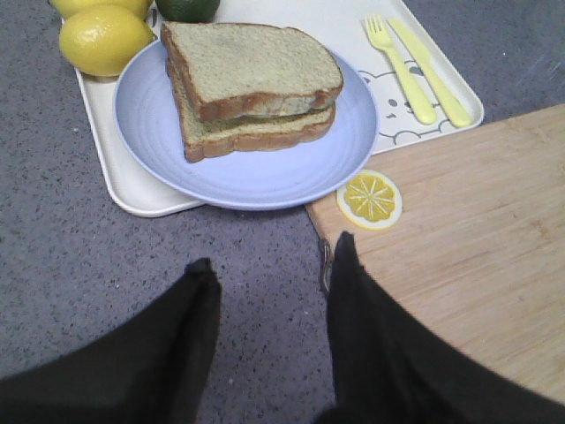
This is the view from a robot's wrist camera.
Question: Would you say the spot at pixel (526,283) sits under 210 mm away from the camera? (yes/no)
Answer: no

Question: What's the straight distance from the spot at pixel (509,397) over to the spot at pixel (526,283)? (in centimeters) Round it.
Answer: 33

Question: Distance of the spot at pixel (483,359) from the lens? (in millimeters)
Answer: 310

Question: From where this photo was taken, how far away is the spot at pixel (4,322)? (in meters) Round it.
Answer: 0.29

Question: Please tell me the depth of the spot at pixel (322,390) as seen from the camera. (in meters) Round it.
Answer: 0.30

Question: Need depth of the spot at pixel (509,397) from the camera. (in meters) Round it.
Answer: 0.06

